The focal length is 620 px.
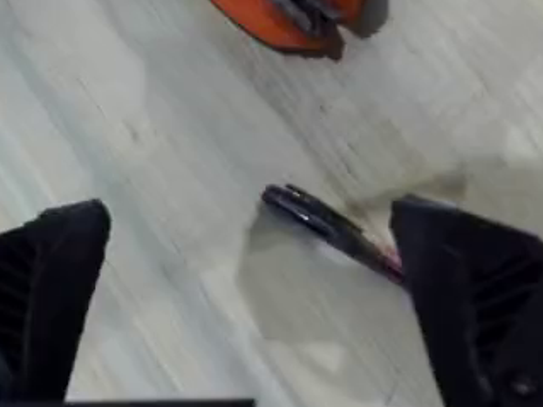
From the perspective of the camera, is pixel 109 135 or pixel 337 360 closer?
pixel 337 360

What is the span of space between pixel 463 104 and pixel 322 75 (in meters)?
0.072

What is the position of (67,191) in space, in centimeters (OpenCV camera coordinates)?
(-12.5, -0.7, 37.6)

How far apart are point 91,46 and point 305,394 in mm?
234

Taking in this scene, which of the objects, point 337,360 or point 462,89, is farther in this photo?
point 337,360

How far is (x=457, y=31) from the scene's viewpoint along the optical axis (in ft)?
1.001

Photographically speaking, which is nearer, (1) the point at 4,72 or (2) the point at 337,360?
(2) the point at 337,360

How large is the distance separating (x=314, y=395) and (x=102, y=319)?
0.439ft

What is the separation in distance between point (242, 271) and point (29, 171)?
0.150m

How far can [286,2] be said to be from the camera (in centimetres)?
26.8

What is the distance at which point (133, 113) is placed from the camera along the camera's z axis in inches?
14.12

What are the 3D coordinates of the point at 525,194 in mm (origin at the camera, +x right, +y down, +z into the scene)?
(122, -4, 305)

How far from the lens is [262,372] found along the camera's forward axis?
0.352 meters

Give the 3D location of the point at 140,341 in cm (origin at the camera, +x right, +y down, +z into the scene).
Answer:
(-7.8, 8.2, 37.3)

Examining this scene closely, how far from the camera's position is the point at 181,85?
34.9 centimetres

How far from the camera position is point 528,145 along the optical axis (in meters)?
0.302

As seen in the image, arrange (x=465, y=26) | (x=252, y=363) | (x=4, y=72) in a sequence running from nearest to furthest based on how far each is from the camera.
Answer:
(x=465, y=26) → (x=252, y=363) → (x=4, y=72)

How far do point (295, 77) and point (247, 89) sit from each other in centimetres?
2.7

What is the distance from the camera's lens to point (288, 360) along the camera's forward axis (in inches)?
13.68

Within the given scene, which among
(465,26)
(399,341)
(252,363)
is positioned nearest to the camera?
(465,26)

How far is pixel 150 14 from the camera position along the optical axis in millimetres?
349

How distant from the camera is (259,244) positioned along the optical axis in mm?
345
